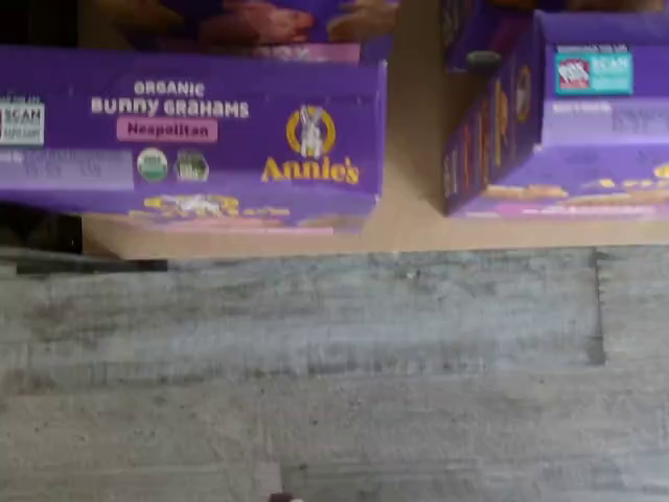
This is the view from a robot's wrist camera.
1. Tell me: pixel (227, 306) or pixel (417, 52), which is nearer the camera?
pixel (417, 52)
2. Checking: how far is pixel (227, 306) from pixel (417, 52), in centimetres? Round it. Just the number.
23
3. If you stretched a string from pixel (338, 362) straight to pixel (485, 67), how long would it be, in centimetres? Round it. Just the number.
23
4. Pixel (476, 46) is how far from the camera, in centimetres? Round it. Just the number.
37
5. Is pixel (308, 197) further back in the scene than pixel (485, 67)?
No
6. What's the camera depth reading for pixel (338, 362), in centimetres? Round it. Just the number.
47
